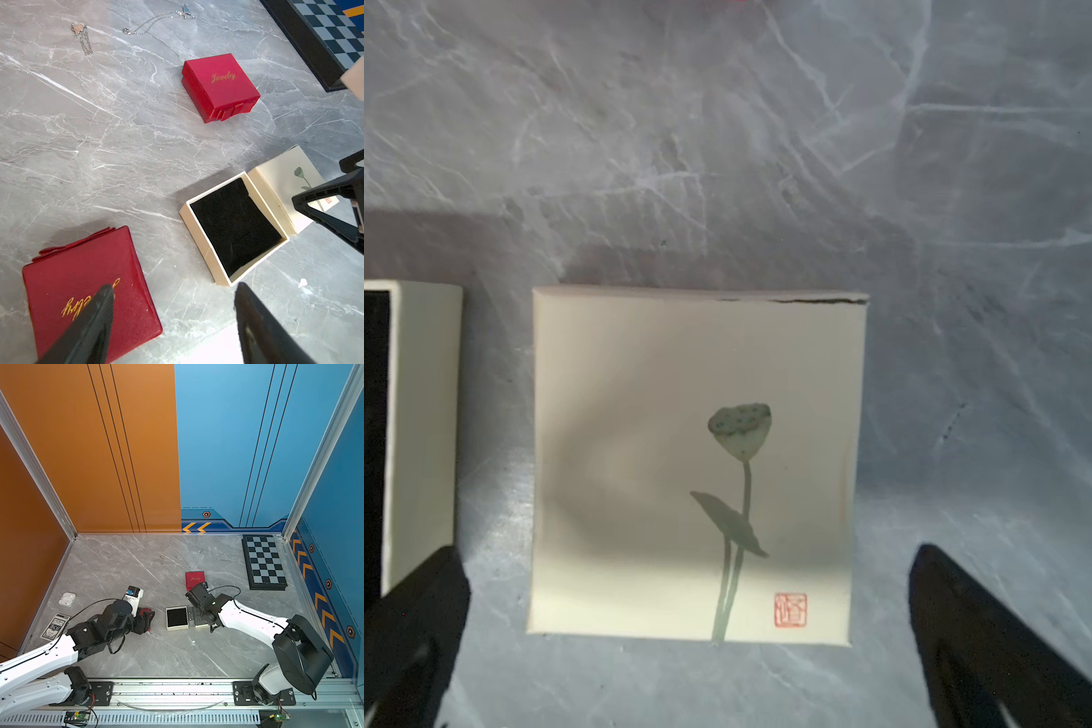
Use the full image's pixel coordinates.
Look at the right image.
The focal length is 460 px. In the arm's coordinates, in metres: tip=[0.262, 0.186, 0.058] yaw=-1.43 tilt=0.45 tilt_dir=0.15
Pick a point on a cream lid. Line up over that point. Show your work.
Cream lid: pixel (648, 441)
Spot straight below the gripper: (689, 515)
Offset right in the picture ≈ -0.012 m
Offset up in the picture ≈ 0.018 m
Picture right, in the arm's axes = (cos(yaw), sin(yaw)) = (cos(-1.43), sin(-1.43)) = (0.140, -0.990)
Picture up, in the arm's axes = (-sin(yaw), cos(yaw)) = (0.990, 0.140)
Move = offset right × picture right + offset up × picture up = -0.012 × (0.140, -0.990) + 0.018 × (0.990, 0.140) = (0.016, 0.014) m
Goal = tip + move = (0.262, 0.186) + (0.016, 0.014) = (0.278, 0.200) m
Distance to move = √(0.016² + 0.014²) = 0.021 m
Lined up before moving (within 0.02 m)? 0.021 ≥ 0.02, so no
